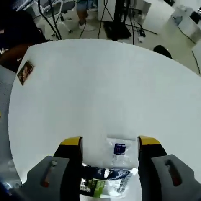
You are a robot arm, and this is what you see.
<question>Need depth of the spot at (x=134, y=94) from the camera. Give it in centimeters. Answer in JSON.</question>
<answer>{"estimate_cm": 16.6}</answer>
<question>Depth reading at the white table @ (x=113, y=83) (centimeters)? Answer in JSON.</question>
<answer>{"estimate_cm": 16.9}</answer>
<question>Which lies at a shorter distance from the camera: the flat packet @ (x=115, y=167) or the spot at (x=90, y=41)? Answer in JSON.</question>
<answer>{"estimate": "flat packet @ (x=115, y=167)"}</answer>
<question>How far away from the viewer does the spot at (x=107, y=126) sit (centimeters)? Answer in JSON.</question>
<answer>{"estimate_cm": 15.7}</answer>
